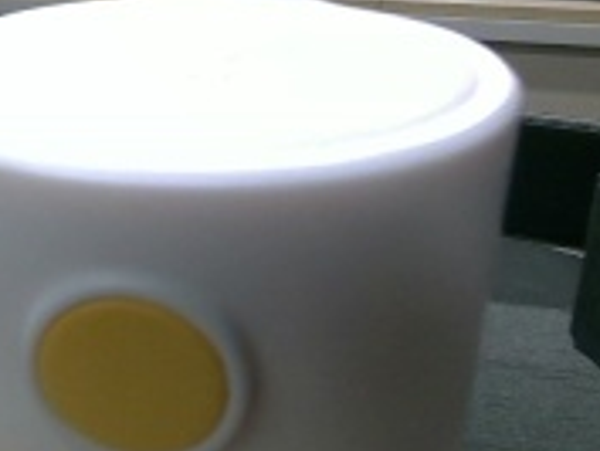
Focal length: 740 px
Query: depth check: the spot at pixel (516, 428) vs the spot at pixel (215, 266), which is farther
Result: spot at pixel (516, 428)
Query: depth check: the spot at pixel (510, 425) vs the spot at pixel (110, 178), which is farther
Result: spot at pixel (510, 425)
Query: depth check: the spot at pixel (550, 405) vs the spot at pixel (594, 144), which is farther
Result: spot at pixel (594, 144)
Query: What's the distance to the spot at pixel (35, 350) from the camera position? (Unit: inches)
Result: 1.8
